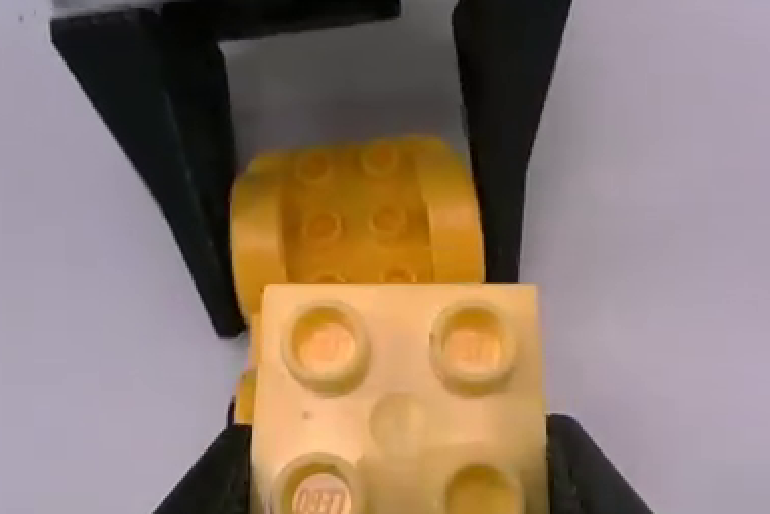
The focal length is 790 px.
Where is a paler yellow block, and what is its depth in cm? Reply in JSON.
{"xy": [400, 502], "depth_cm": 8.1}
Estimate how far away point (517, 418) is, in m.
0.084
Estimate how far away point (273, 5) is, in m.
0.195
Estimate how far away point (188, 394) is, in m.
0.189
